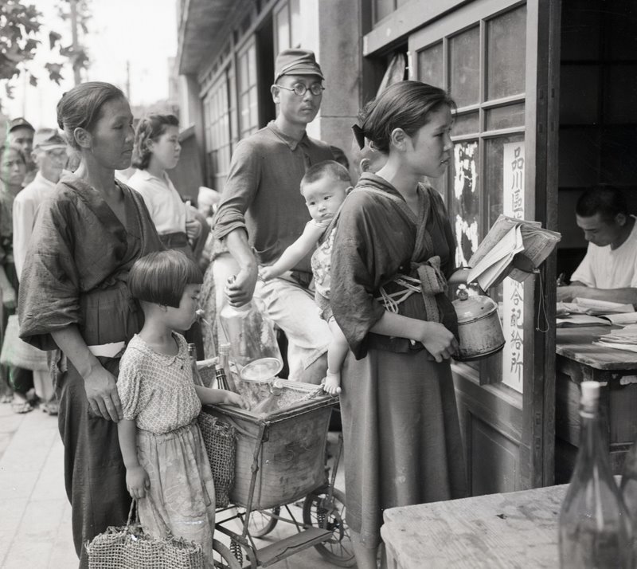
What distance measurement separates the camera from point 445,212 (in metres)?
2.77

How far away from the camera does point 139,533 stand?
2641 mm

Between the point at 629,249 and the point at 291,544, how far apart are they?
296 centimetres

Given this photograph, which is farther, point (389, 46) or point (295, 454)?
point (389, 46)

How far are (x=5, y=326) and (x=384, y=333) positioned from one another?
512 centimetres

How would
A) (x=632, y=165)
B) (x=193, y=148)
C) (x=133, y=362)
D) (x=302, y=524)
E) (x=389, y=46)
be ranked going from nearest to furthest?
1. (x=133, y=362)
2. (x=302, y=524)
3. (x=389, y=46)
4. (x=632, y=165)
5. (x=193, y=148)

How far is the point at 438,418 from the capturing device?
2639mm

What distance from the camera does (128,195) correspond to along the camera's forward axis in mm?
2910

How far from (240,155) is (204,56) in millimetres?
9995

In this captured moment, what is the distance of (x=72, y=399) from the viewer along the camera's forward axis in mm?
2717

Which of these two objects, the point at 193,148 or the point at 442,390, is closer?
the point at 442,390

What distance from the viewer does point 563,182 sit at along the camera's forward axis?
640 centimetres

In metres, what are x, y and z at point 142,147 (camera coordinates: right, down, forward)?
(-1.14, -0.89, 4.84)

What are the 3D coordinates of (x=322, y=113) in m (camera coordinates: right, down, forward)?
(0.03, -1.18, 5.12)

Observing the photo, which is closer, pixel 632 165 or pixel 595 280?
pixel 595 280

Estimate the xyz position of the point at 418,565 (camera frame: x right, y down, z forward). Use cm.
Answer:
(20, 56, 147)

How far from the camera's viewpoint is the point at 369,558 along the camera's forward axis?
8.82ft

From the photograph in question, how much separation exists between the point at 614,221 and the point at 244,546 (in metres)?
3.12

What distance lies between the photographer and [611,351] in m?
2.86

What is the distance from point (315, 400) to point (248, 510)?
48 cm

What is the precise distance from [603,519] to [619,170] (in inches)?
221

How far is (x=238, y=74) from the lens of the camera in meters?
9.71

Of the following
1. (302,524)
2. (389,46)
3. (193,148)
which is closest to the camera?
(302,524)
